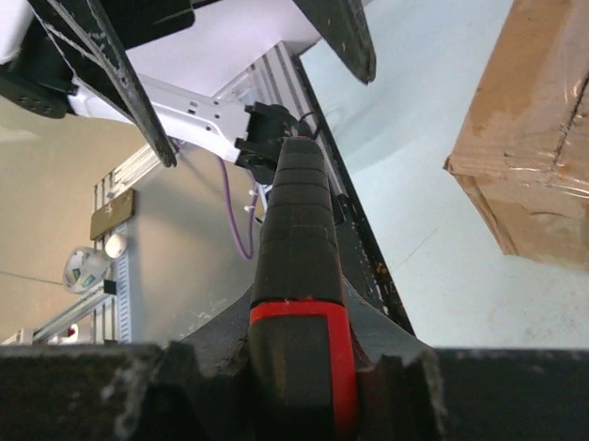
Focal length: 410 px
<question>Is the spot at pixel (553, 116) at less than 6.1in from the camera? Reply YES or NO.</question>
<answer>NO</answer>
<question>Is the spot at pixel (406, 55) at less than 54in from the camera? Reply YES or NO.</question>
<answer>YES</answer>
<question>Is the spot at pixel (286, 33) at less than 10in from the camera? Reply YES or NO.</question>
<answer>NO</answer>
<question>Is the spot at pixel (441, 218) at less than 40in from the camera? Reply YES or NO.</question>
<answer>YES</answer>
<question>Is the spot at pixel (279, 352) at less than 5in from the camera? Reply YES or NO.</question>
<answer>YES</answer>
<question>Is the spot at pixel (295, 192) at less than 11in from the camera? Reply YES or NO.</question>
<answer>YES</answer>
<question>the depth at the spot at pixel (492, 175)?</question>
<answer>The spot at pixel (492, 175) lies at roughly 10.1in from the camera.</answer>
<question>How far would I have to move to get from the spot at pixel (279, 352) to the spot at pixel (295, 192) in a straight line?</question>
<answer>The estimated distance from the spot at pixel (295, 192) to the spot at pixel (279, 352) is 2.0in.</answer>
